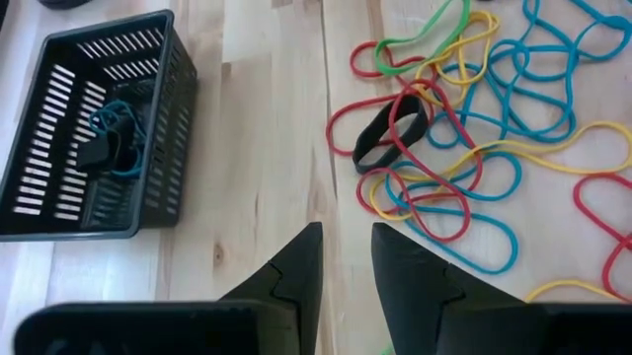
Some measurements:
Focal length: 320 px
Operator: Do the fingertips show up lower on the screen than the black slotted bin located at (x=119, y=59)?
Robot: Yes.
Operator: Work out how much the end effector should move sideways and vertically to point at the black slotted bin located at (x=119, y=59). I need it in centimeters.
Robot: 16.9 cm to the left and 6.0 cm up.
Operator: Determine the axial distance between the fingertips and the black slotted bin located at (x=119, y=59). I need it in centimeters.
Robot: 17.2 cm.
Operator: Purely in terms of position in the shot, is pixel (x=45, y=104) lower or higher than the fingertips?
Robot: Higher.
